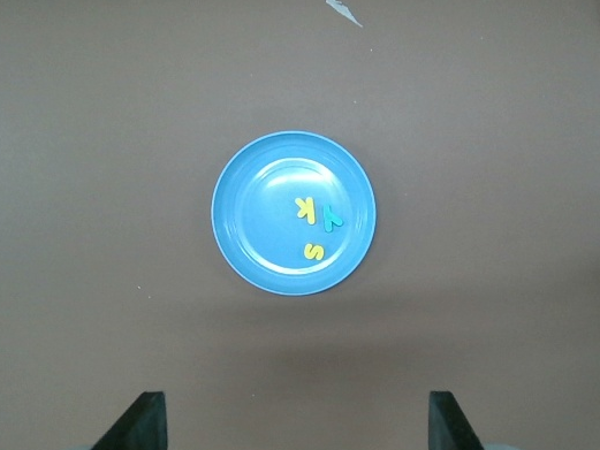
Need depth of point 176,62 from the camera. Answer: 56.3 centimetres, roughly.
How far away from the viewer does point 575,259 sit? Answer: Roughly 53.4 centimetres from the viewpoint.
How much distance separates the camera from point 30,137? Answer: Its depth is about 58.3 centimetres.
